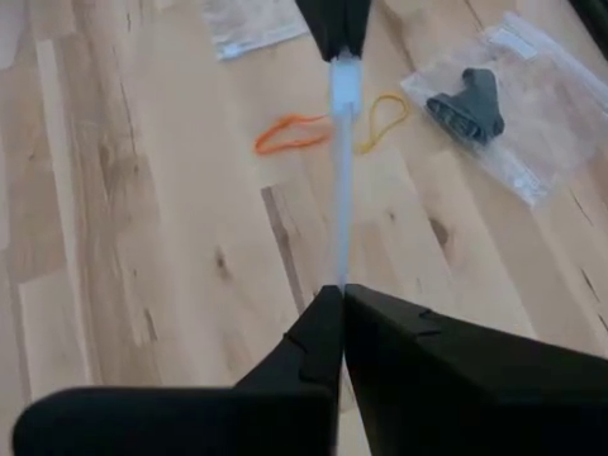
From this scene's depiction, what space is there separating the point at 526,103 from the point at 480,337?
395mm

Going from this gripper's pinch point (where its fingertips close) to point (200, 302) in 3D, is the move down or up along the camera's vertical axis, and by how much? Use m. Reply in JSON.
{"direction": "down", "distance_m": 0.042}

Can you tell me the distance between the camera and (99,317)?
33.7 cm

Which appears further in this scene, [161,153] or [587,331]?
[161,153]

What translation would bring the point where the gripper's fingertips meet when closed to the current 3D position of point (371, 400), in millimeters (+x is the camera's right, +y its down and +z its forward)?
(4, 14, -30)

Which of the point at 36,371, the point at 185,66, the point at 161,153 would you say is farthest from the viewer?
the point at 185,66

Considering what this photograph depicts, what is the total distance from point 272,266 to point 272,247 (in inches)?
0.65

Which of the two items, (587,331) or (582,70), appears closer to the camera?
(587,331)

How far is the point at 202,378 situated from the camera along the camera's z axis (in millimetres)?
321

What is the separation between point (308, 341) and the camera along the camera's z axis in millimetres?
71

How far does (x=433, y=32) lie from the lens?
16.33 inches

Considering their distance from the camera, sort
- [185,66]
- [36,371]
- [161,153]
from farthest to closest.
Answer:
[185,66] > [161,153] > [36,371]

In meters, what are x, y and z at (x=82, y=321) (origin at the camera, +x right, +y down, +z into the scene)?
(-0.183, 0.077, 0.336)

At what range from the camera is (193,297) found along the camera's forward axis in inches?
13.40

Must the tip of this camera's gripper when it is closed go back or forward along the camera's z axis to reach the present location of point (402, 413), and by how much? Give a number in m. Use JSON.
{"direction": "back", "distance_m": 0.044}

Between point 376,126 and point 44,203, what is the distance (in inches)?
12.28

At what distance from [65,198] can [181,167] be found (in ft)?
0.357

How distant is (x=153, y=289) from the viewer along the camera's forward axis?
0.343 meters

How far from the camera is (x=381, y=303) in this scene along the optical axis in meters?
0.091

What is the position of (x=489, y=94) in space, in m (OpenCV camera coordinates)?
(0.168, -0.121, 0.373)

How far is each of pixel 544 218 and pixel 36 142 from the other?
1.541ft

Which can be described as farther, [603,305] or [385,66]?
[385,66]

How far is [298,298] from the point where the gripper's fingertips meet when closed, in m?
0.233

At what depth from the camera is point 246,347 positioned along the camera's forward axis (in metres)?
0.327

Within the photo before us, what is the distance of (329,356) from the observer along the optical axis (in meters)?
0.066

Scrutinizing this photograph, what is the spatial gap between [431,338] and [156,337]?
0.309 metres

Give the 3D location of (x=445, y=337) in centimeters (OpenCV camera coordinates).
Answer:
(2.3, 1.8, 6.6)
